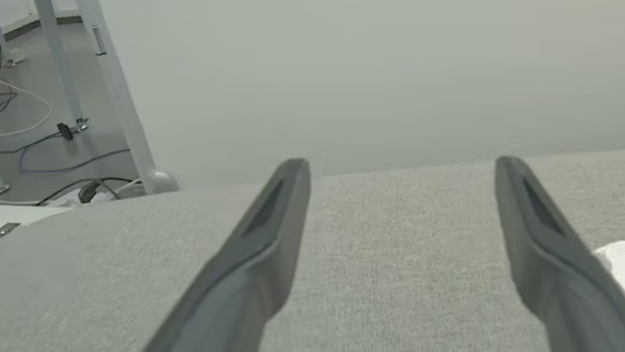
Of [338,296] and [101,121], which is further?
[101,121]

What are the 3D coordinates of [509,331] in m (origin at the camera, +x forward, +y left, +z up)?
(0.241, -0.104, -0.082)

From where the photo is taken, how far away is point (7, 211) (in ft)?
2.786

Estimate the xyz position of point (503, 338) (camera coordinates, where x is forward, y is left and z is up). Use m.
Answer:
(0.239, -0.099, -0.085)

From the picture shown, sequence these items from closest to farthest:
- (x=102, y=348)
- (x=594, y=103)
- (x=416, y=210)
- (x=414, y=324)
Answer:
(x=414, y=324)
(x=102, y=348)
(x=416, y=210)
(x=594, y=103)

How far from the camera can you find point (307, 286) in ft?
0.979

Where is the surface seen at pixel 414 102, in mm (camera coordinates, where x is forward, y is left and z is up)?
(602, -135, 97)

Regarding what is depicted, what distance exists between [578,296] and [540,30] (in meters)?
0.551

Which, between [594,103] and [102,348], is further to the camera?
[594,103]

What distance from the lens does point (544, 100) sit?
0.573 metres

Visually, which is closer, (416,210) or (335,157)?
(416,210)

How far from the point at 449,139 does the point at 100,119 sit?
4.376 ft

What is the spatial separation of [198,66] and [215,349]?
591 mm

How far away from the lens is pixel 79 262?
1.225 feet

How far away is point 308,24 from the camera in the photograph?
0.568m

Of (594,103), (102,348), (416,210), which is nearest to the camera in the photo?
(102,348)

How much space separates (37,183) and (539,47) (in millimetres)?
1247

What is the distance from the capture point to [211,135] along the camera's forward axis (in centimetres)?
67.5

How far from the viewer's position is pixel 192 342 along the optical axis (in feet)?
0.224

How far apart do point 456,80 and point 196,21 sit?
33.1cm

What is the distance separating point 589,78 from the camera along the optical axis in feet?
1.796

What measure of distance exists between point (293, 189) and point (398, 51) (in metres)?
0.510

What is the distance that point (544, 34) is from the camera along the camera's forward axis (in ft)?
1.730
